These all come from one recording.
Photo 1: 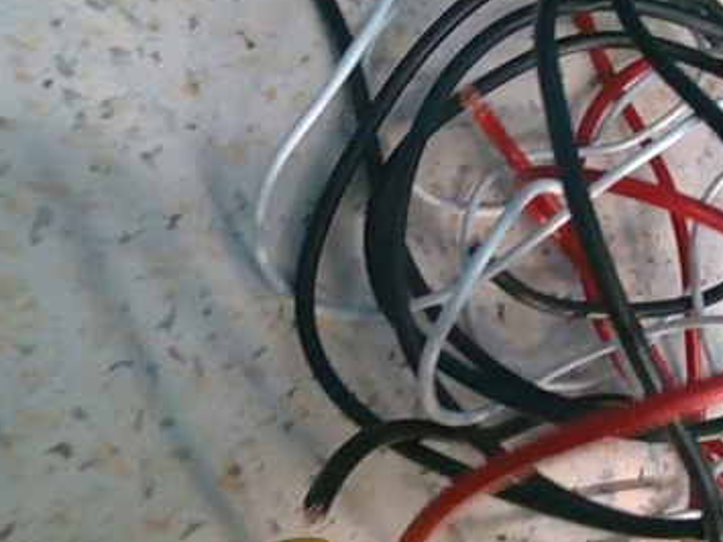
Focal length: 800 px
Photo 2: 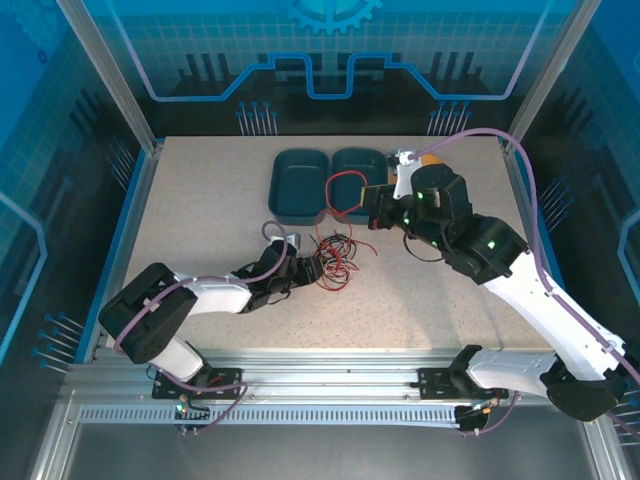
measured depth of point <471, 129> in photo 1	5.8 in
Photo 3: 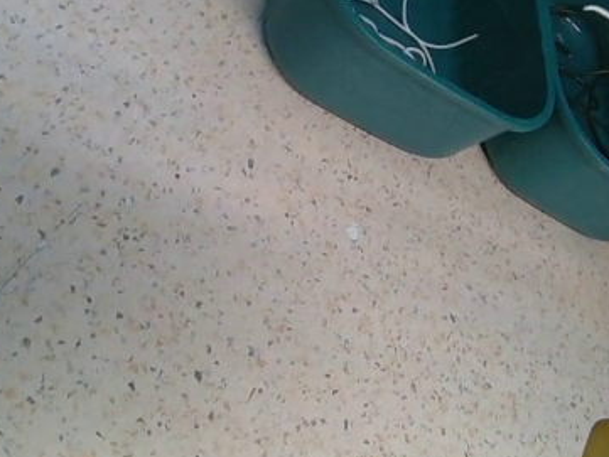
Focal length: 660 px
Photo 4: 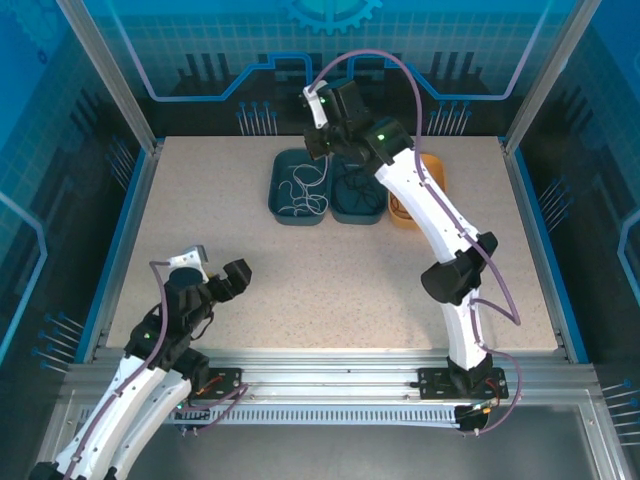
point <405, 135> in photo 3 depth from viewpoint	14.1 in
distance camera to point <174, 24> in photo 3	12.3 in
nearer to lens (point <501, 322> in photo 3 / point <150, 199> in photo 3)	point <150, 199> in photo 3
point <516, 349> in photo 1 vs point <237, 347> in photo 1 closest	point <237, 347> in photo 1
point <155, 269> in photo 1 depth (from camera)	4.6 in
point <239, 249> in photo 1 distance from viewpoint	4.8 in
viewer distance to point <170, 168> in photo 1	4.7 in
